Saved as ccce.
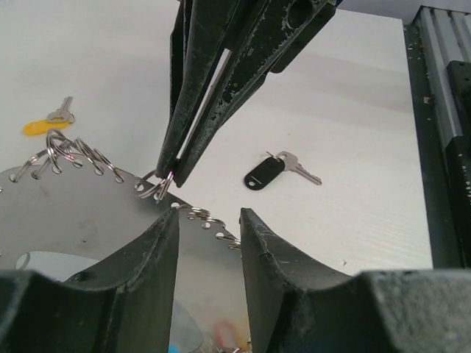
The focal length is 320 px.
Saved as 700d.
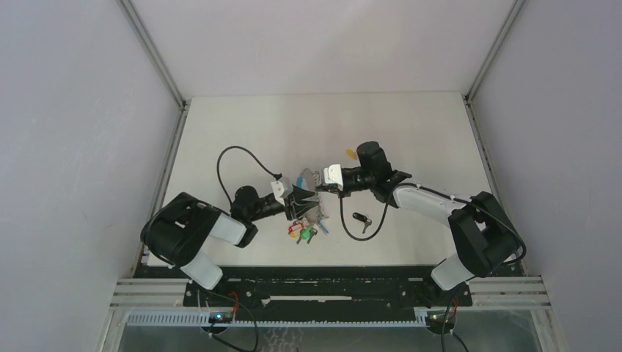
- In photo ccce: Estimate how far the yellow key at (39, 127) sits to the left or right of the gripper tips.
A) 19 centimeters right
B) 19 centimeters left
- B
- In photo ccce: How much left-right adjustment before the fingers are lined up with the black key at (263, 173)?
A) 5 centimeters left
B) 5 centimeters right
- B
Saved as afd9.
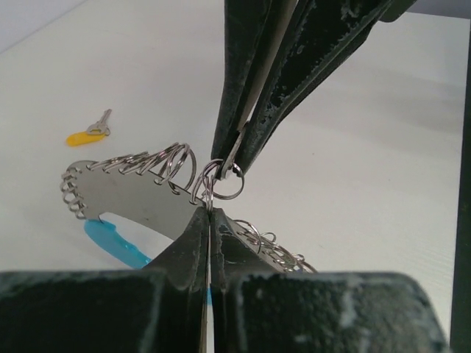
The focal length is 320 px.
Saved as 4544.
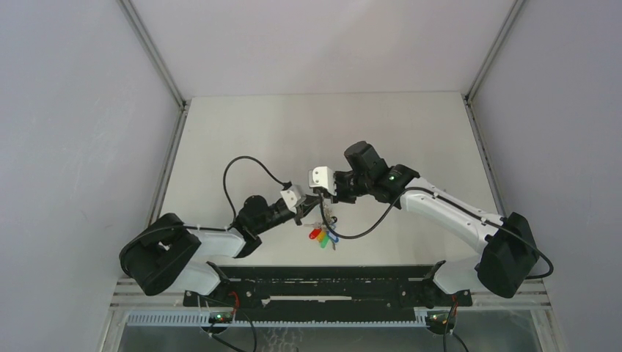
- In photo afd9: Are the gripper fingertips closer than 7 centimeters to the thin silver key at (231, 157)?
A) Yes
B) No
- A
